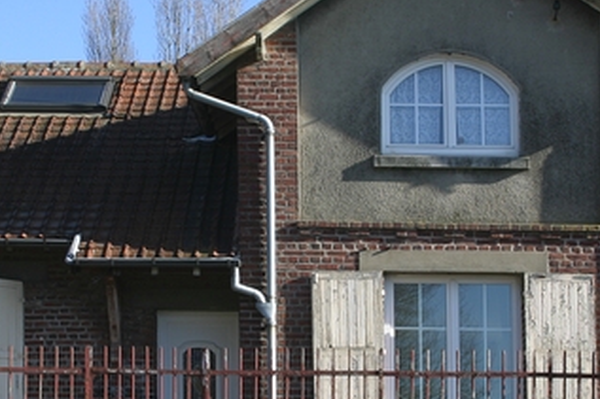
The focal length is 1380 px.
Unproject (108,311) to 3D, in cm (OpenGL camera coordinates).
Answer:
(-206, -121, -1484)

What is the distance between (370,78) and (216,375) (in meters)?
4.22

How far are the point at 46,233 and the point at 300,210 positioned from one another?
2.87m

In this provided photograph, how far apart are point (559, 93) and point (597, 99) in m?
0.39

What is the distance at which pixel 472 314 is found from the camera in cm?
1421

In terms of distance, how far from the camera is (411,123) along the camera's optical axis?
1437cm

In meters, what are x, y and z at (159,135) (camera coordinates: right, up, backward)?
(-1.73, 0.79, -17.05)

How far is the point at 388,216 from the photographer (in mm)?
14150

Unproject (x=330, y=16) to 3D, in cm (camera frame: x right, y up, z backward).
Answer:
(31, 190, -1441)

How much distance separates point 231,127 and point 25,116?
3.10m

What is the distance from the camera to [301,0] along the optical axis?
46.3ft

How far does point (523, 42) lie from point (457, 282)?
2.58 m

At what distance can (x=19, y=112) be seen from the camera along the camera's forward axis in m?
17.7

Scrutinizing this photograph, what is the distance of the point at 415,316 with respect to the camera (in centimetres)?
1418

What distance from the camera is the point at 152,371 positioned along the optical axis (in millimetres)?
11541

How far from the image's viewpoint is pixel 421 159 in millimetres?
14145

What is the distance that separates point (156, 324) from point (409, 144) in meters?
3.42

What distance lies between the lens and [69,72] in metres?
19.0
